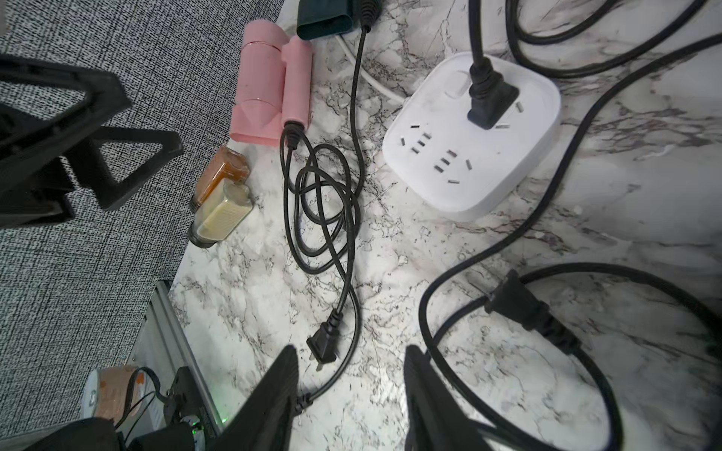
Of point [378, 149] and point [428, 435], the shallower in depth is point [428, 435].
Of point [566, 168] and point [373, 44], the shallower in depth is point [566, 168].
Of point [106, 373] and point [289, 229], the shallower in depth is point [289, 229].
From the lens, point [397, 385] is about nineteen centimetres away.
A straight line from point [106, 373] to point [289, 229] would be forty-two centimetres long.
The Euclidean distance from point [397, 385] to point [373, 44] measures thirty-two centimetres.
